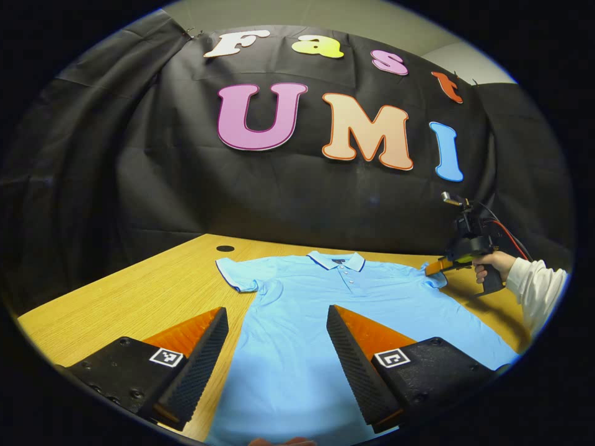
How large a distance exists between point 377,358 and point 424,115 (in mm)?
912

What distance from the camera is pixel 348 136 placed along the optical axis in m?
0.587

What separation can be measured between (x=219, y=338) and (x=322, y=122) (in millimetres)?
681

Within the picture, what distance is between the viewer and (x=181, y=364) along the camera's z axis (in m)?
0.055

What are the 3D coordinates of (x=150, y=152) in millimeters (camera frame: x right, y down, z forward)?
(-544, -311, 554)

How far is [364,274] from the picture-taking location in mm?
460

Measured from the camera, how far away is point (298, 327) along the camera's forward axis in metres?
0.246

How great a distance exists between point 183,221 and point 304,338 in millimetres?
615

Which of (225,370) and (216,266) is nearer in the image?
(225,370)

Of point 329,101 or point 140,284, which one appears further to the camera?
point 329,101

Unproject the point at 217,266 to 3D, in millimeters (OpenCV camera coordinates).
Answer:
(-180, 112, 416)

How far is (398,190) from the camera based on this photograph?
619 mm

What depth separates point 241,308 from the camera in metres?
0.273

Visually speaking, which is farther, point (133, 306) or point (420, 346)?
point (133, 306)

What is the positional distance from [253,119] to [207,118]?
171 millimetres

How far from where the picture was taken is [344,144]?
0.590 metres

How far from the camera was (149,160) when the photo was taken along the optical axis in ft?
1.833
